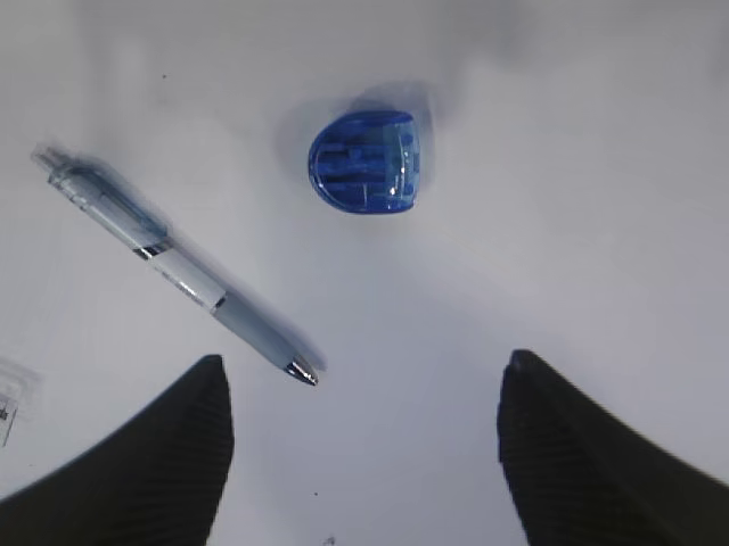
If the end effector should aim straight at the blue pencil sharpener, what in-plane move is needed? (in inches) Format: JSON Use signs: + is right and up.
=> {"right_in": 0.1, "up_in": 0.8}
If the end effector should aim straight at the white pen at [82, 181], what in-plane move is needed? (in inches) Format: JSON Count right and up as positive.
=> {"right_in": -4.3, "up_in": 0.2}
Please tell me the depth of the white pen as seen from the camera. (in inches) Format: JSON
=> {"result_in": 8.9}
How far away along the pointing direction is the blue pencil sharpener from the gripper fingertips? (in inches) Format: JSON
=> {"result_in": 3.8}
